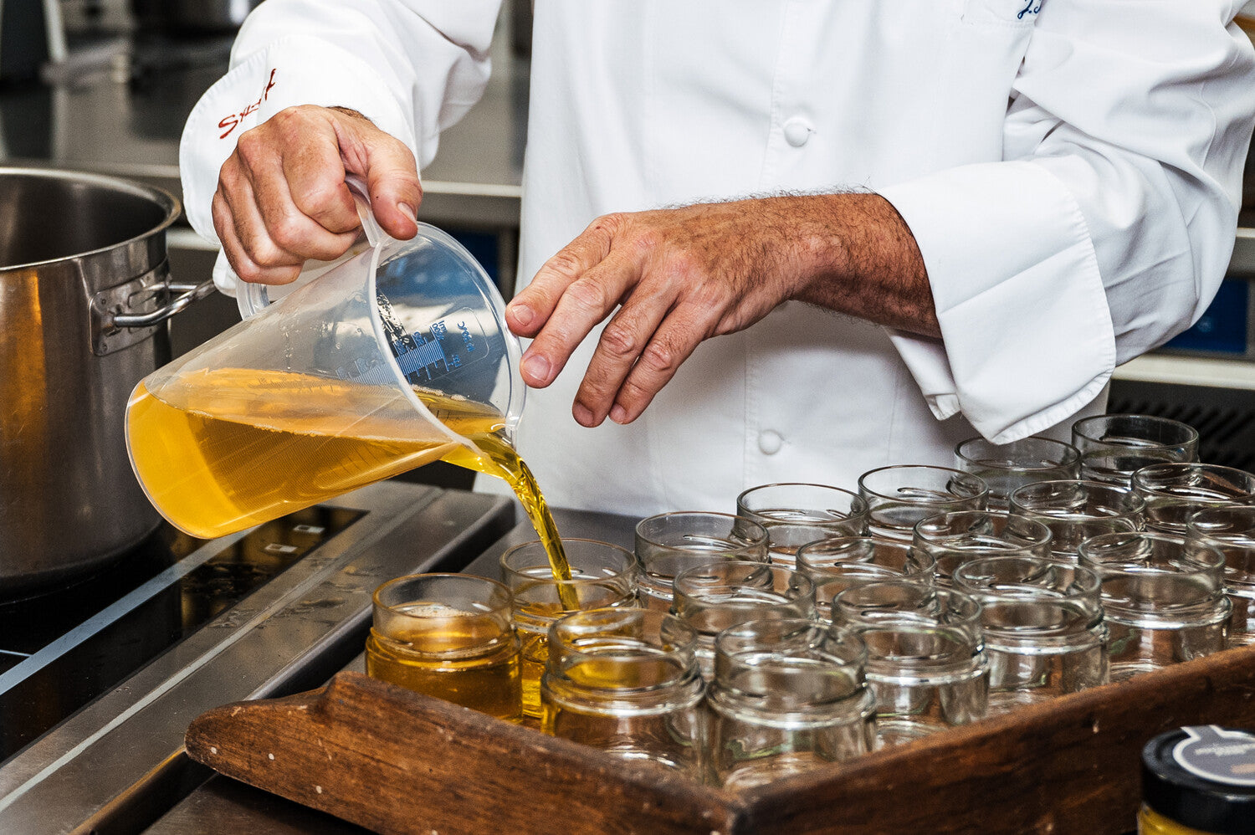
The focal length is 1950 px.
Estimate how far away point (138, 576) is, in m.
1.124
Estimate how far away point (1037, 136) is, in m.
1.212
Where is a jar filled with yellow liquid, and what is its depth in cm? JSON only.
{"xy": [561, 596], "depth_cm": 92.1}
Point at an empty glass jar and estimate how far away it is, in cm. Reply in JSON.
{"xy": [786, 701], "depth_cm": 80.8}
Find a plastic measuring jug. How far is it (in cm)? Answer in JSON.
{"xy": [330, 389], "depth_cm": 95.7}
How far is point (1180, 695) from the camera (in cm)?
85.2
